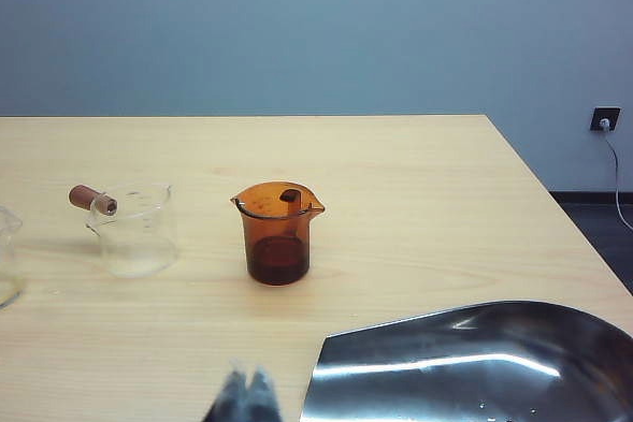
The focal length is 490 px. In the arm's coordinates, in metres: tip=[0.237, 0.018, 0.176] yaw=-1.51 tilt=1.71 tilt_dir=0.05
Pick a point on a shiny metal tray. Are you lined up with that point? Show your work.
Shiny metal tray: at (483, 376)
Going straight down, the gripper lands: below the picture
Error right in the picture ≈ 0.102 m
Error up in the picture ≈ 0.126 m
Picture right, in the arm's axes = (cos(yaw), sin(yaw)) = (cos(-1.51), sin(-1.51)) = (0.061, -0.998)
Picture up, in the arm's axes = (-sin(yaw), cos(yaw)) = (0.998, 0.061)
Move = error right * picture right + error up * picture up = 0.102 * (0.061, -0.998) + 0.126 * (0.998, 0.061) = (0.132, -0.094) m
New position = tip + move = (0.237, 0.018) + (0.132, -0.094) = (0.369, -0.076) m
Distance to move = sqrt(0.132^2 + (-0.094)^2) = 0.162 m
Lined up (within 0.02 m)? 0.162 >= 0.02, so no
